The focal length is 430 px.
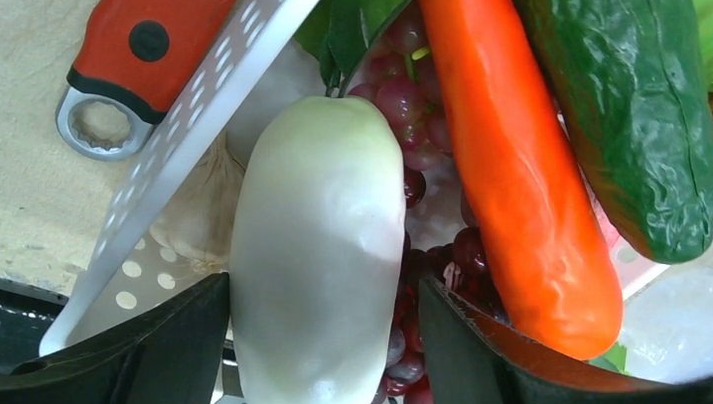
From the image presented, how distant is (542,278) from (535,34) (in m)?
0.079

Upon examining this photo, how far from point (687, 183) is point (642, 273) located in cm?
10.3

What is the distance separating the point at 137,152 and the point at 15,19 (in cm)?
5.7

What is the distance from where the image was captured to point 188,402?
104 millimetres

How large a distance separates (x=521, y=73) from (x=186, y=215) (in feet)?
0.395

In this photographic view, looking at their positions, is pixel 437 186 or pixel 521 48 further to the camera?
pixel 437 186

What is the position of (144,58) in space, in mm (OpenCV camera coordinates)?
(-73, -49, 146)

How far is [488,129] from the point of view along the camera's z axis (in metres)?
0.129

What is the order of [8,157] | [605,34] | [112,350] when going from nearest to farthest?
[112,350] < [605,34] < [8,157]

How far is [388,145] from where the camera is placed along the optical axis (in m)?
0.131

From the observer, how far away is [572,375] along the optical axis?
0.066 meters

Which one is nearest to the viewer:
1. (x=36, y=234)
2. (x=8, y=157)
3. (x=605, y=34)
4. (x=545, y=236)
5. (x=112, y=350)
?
(x=112, y=350)

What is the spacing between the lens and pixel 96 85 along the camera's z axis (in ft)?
0.483

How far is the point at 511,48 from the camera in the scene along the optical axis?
0.119 meters

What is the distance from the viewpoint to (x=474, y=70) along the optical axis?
0.121 m

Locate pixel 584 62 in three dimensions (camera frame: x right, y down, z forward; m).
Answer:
(0.060, -0.037, 0.115)

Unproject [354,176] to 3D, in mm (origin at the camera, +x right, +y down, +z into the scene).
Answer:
(-1, -7, 122)

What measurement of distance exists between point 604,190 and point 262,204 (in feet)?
0.338

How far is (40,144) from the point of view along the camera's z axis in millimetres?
165

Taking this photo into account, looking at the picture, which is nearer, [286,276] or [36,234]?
[286,276]

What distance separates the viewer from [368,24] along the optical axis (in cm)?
12.1

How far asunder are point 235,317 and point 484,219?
3.50 inches

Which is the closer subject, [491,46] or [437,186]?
[491,46]
